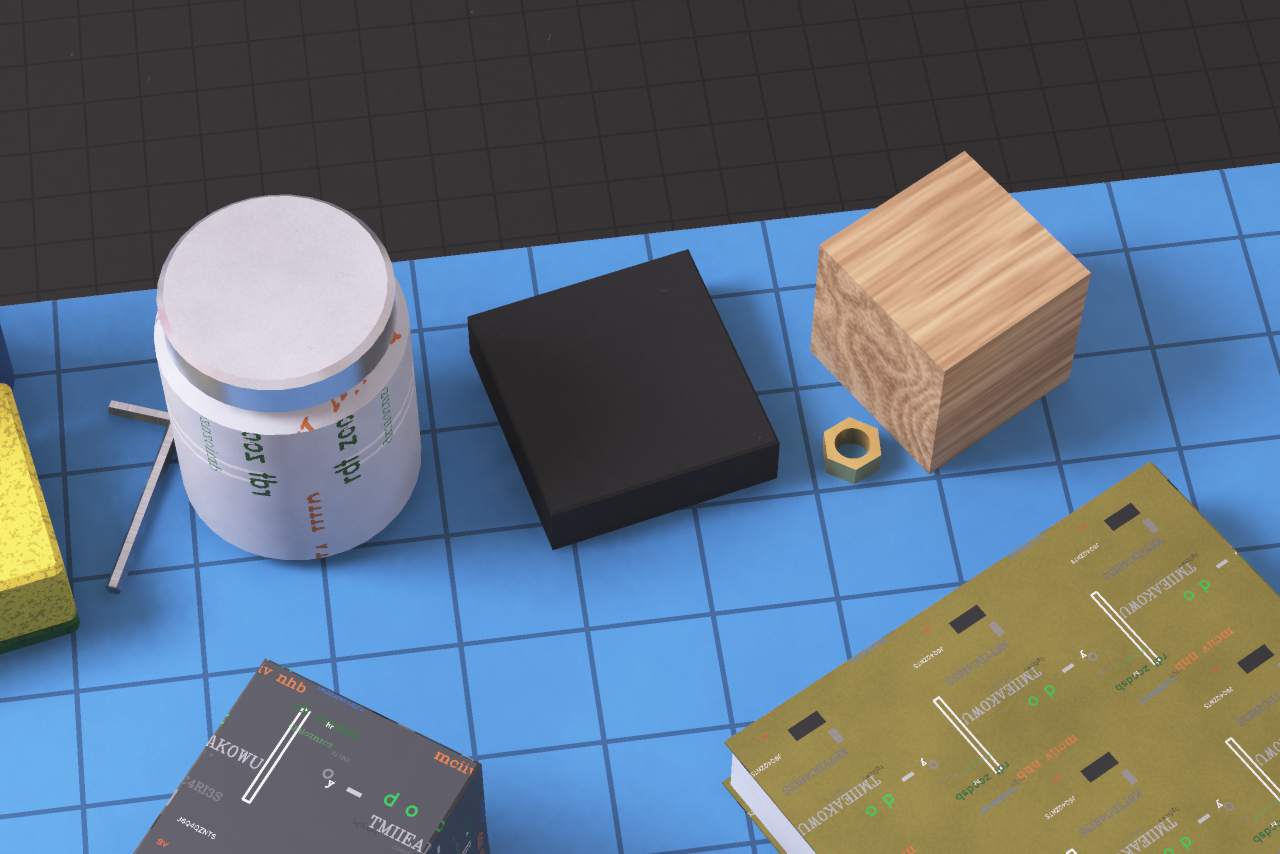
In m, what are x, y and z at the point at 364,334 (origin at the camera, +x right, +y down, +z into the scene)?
(-0.075, -0.025, 0.897)

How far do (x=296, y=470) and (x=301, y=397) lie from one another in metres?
0.032

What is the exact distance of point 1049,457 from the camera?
988mm

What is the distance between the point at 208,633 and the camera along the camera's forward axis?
0.954 m

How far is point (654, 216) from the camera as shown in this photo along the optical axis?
205.7cm

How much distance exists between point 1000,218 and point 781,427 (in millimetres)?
92

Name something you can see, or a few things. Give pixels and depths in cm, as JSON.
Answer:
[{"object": "hex key", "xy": [147, 492], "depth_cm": 97.4}, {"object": "nut", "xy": [853, 436], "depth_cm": 98.7}]

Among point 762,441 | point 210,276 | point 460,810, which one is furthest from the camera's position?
point 762,441

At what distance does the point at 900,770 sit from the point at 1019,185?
1.205m

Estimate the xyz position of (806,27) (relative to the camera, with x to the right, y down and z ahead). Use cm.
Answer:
(10.8, -25.8, 213.8)

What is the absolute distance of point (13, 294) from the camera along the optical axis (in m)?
2.023

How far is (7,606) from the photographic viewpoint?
36.59 inches

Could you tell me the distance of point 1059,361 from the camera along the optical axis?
3.241 feet

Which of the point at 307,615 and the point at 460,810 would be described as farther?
the point at 307,615

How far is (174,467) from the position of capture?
0.984 m

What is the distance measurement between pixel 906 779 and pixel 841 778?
0.058 feet

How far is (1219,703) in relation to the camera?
3.000 ft

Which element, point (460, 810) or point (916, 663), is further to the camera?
point (916, 663)
